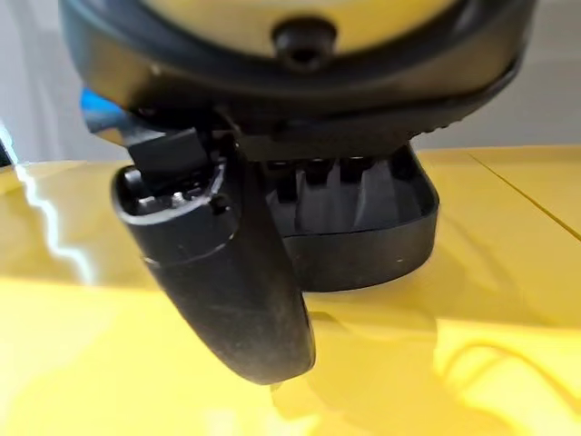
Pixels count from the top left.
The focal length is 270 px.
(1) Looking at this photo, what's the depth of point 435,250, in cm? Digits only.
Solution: 18.5
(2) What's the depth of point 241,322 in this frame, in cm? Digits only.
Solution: 7.7
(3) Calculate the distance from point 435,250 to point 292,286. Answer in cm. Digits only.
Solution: 14.1
